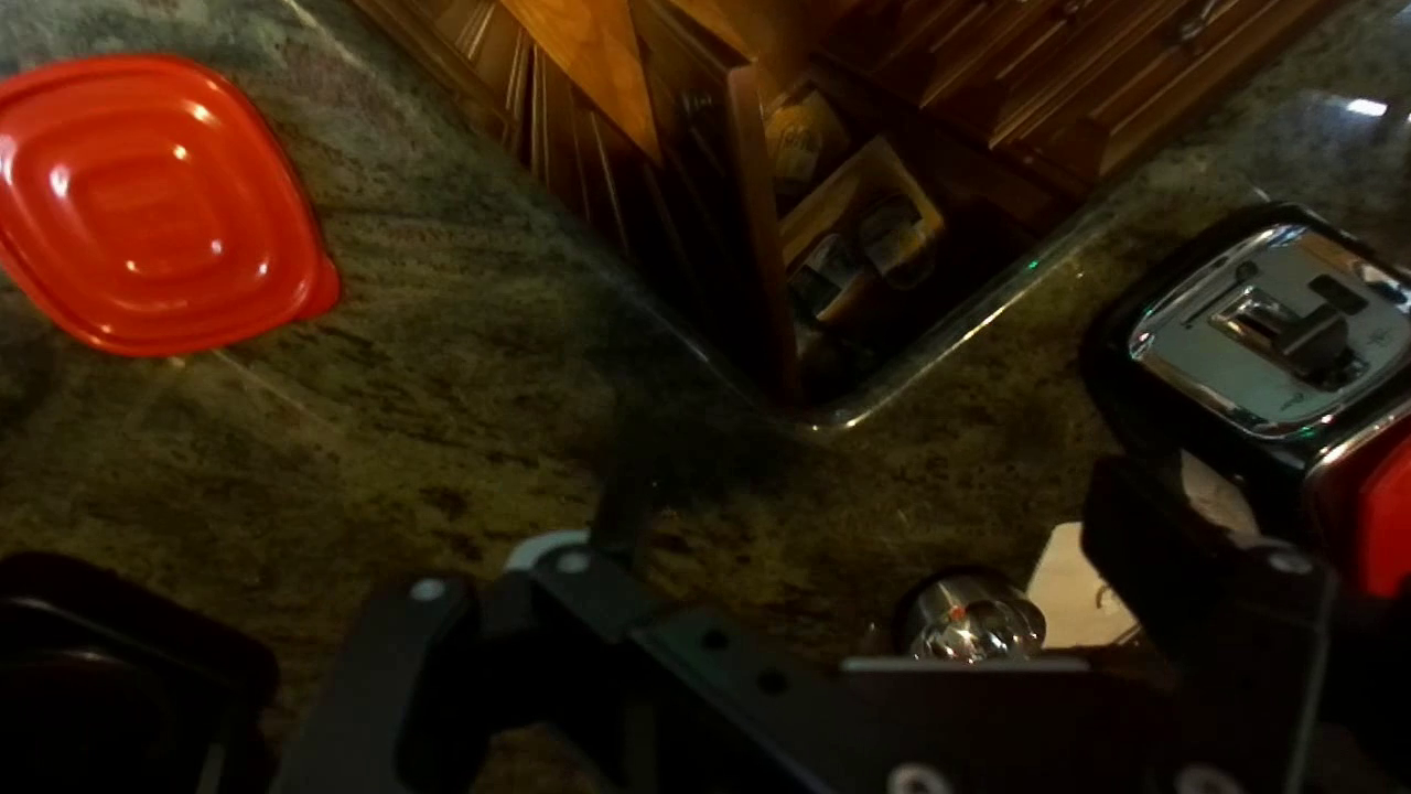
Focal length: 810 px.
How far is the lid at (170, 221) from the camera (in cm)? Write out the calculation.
Actual size ≈ 16.6 cm
Endpoints: (170, 56), (170, 355)
Apparent size = 355 - 56 = 299 px
Distance = focal length * actual size / apparent size = 810 * 16.6 / 299 = 45.0 cm
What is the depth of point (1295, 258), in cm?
50.4
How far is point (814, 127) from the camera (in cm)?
119.4
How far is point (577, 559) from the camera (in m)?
0.115
